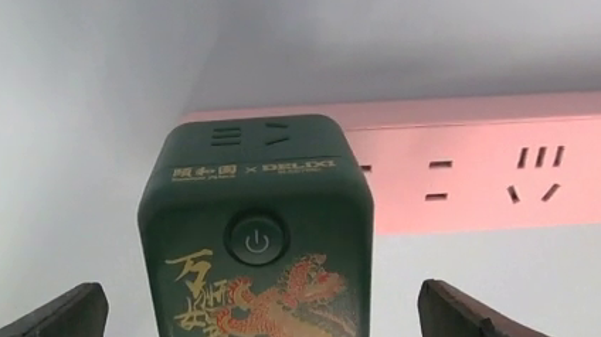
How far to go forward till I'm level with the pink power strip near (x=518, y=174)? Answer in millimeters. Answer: 53 mm
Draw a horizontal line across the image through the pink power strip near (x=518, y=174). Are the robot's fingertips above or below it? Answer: below
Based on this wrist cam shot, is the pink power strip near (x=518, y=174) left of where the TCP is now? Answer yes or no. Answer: no
